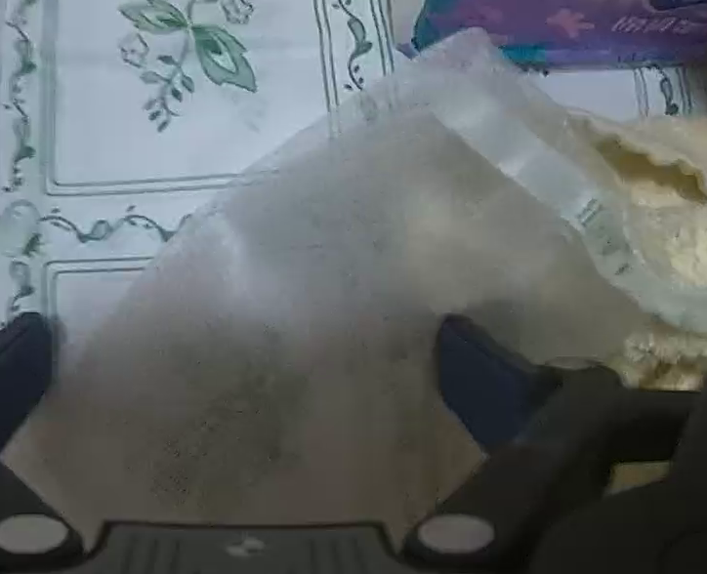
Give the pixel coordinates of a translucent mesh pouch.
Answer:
(312, 234)

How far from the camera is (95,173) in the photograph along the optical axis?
0.16m

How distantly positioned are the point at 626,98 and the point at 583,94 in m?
0.01

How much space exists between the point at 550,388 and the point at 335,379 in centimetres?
6.5

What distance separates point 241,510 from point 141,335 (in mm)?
46

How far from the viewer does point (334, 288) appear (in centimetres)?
16.2

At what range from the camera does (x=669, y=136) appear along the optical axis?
14.9cm

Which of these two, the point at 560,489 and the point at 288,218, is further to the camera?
the point at 288,218

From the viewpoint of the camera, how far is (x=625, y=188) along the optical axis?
14.0 cm

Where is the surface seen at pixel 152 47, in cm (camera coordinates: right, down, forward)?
(-5.0, -5.9, 16.9)

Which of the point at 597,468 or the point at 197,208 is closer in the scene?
the point at 597,468

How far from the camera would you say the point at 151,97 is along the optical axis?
0.550 feet

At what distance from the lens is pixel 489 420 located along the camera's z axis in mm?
119

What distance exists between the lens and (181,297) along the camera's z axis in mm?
159

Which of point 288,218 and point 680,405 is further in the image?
point 288,218

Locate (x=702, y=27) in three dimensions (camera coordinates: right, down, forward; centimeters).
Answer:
(9.2, -6.1, 16.4)

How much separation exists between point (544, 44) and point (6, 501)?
0.517 ft

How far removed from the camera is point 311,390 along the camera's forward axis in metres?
0.16
